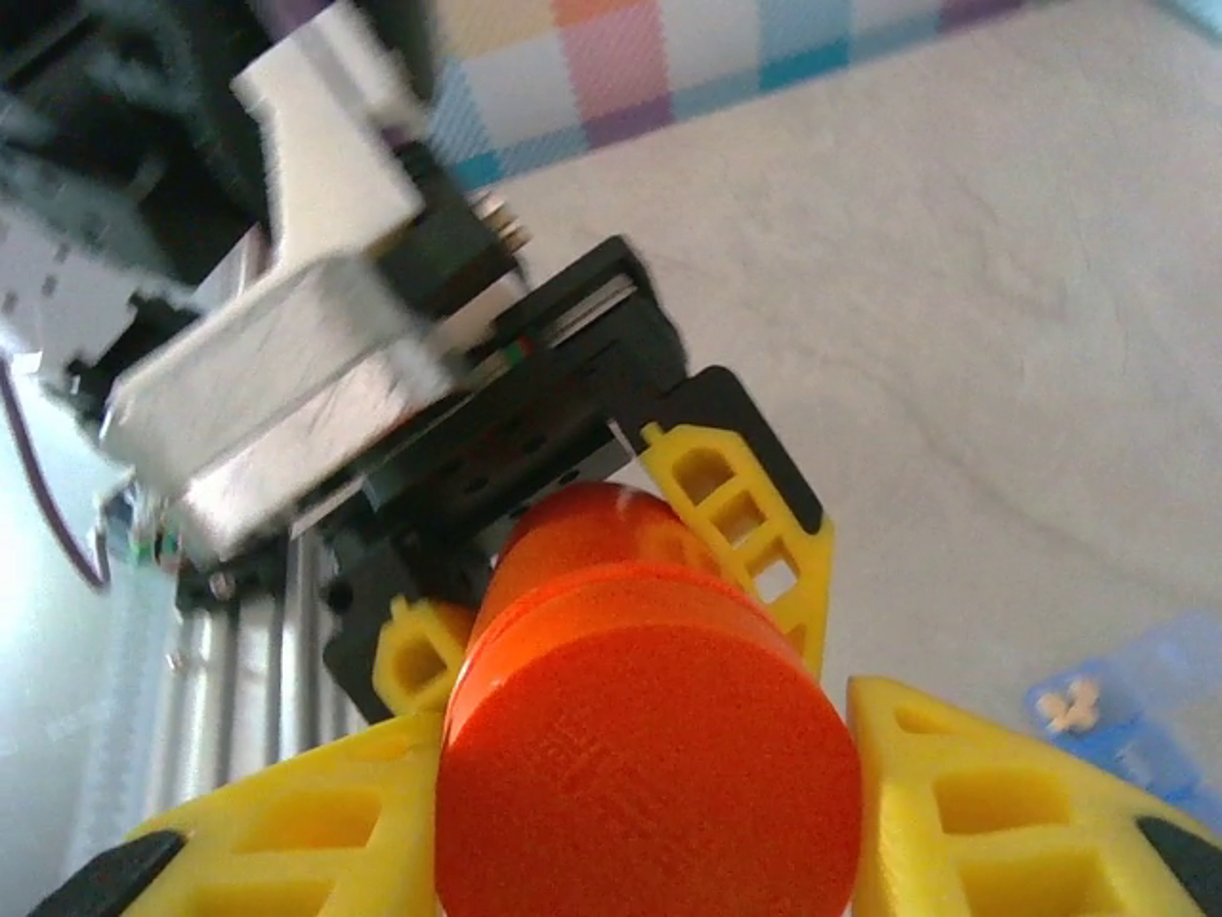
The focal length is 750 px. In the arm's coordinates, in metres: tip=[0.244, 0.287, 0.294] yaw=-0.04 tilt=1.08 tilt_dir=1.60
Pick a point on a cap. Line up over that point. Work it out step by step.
Cap: at (642, 728)
Going straight down, the gripper lands at: (614, 744)
Offset right in the image ~ 0.005 m
Offset up in the image ~ -0.006 m (measured parallel to the ground, though from here the point appears above the landing spot)
Image right, in the arm's axes = (cos(yaw), sin(yaw)) = (cos(-0.04), sin(-0.04)) = (0.999, -0.040)
Image up, in the arm's axes = (-sin(yaw), cos(yaw)) = (0.040, 0.999)
Move = offset right * image right + offset up * image up = 0.005 * (0.999, -0.040) + (-0.006) * (0.040, 0.999) = (0.005, -0.006) m
New position = tip + move = (0.244, 0.287) + (0.005, -0.006) = (0.249, 0.281) m
Distance to move = sqrt(0.005**2 + (-0.006)**2) = 0.008 m
Lined up already (within 0.02 m)? 0.008 < 0.02, so yes
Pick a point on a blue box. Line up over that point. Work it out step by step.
Blue box: at (1127, 698)
Going straight down, the gripper lands at: (614, 744)
Offset right in the image ~ 0.201 m
Offset up in the image ~ 0.082 m
Image right, in the arm's axes = (cos(yaw), sin(yaw)) = (cos(-0.04), sin(-0.04)) = (0.999, -0.040)
Image up, in the arm's axes = (-sin(yaw), cos(yaw)) = (0.040, 0.999)
Move = offset right * image right + offset up * image up = 0.201 * (0.999, -0.040) + 0.082 * (0.040, 0.999) = (0.204, 0.074) m
New position = tip + move = (0.244, 0.287) + (0.204, 0.074) = (0.448, 0.361) m
Distance to move = sqrt(0.204**2 + 0.074**2) = 0.217 m
Lined up already (within 0.02 m)? 0.217 >= 0.02, so no
